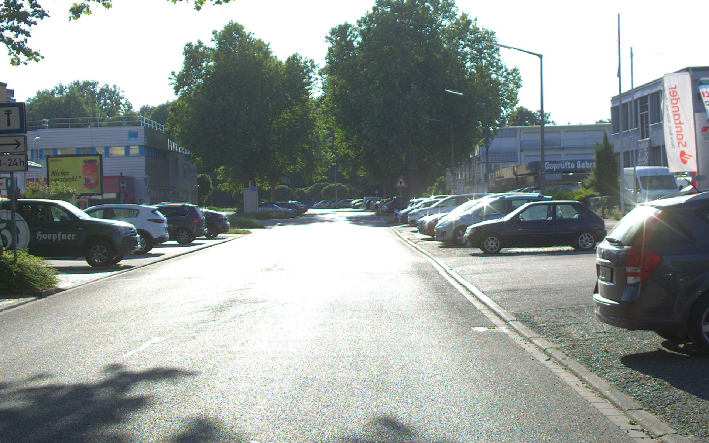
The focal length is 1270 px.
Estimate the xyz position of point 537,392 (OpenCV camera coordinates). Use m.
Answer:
(1.55, 1.46, 10.59)

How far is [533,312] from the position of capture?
700 inches

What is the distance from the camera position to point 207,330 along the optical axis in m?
16.0

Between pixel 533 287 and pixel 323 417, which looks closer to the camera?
pixel 323 417

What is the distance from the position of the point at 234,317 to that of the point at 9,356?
426 centimetres

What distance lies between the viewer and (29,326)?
1793 cm

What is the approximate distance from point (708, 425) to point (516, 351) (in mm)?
5119

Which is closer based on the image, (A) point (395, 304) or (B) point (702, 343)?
(B) point (702, 343)

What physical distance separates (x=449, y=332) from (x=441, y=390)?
16.7 ft

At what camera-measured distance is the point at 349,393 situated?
34.6 feet

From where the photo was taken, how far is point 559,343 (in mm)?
14323

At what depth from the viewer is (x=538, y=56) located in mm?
62356

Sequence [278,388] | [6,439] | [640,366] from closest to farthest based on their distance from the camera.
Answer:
[6,439]
[278,388]
[640,366]

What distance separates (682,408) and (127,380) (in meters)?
4.85

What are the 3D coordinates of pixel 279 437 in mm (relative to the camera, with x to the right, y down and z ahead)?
(-486, 1467, 8485)

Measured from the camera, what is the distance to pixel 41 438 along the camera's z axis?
27.6 feet

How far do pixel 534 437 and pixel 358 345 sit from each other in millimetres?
5754

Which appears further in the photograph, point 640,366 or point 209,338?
point 209,338

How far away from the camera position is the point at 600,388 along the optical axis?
34.8 feet

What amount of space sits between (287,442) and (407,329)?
324 inches

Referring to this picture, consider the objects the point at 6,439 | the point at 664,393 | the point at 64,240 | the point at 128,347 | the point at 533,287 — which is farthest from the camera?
the point at 64,240

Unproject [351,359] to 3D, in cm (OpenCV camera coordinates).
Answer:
(0, 144, 1284)

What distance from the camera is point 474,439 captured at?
27.4ft
